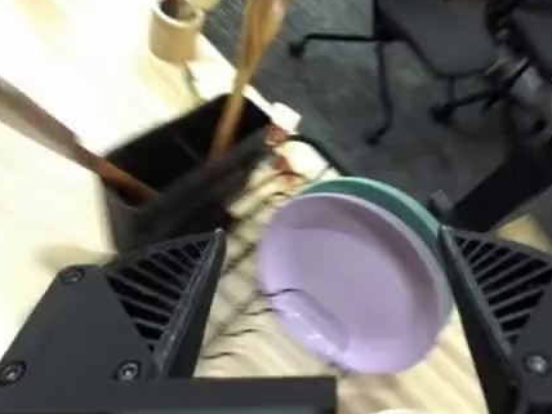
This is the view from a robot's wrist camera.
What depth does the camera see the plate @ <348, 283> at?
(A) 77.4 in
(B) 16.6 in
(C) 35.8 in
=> B
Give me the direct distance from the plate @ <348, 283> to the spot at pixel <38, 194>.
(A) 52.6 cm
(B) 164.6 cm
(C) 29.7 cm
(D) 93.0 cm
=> C
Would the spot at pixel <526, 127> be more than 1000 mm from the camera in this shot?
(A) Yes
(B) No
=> A
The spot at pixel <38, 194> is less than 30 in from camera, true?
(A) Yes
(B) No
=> A
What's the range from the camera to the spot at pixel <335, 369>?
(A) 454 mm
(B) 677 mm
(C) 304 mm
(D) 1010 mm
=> A
